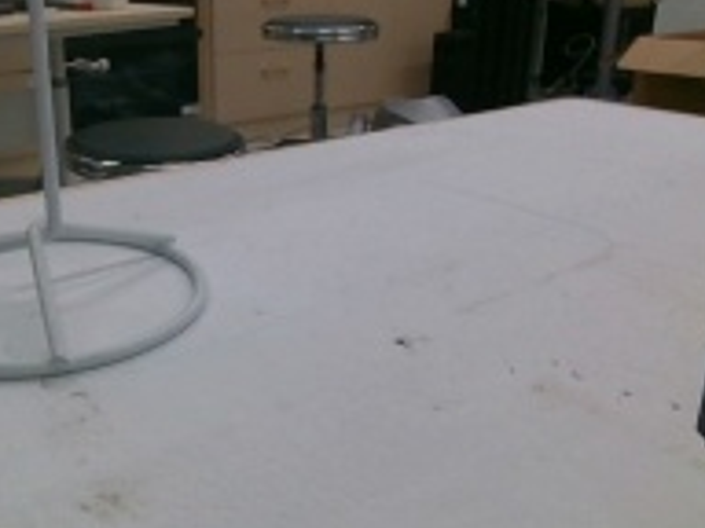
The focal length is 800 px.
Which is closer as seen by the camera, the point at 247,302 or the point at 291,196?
the point at 247,302

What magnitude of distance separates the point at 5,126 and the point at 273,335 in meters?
1.83

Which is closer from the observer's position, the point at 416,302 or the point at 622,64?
the point at 416,302

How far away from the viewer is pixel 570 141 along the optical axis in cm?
61.0

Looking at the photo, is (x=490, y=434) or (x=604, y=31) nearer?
(x=490, y=434)

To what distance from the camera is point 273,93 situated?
126.81 inches

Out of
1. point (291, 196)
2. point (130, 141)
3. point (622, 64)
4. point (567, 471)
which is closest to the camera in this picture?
point (567, 471)

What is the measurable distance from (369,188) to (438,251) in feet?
0.34

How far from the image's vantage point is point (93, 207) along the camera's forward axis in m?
0.41

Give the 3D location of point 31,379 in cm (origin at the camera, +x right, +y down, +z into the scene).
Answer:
(-10.5, 3.8, 25.0)

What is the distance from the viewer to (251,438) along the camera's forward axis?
0.753ft

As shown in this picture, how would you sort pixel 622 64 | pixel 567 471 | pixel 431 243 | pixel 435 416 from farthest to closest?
pixel 622 64 > pixel 431 243 > pixel 435 416 > pixel 567 471

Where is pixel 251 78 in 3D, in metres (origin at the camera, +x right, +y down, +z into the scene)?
(-0.405, -0.740, 3.126)

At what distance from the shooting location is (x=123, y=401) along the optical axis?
242 mm

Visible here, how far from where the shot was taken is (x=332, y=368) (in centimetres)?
27.1

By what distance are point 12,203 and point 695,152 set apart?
461 millimetres

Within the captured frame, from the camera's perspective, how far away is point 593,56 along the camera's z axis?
3.80 meters

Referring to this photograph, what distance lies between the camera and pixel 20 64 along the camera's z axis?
2.20 m

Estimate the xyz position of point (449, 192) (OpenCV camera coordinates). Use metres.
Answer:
(0.054, -0.042, 0.470)

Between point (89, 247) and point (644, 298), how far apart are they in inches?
9.51

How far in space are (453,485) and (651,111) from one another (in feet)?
1.91

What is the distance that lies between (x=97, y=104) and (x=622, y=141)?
2.44 m

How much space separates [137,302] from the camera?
0.31 m
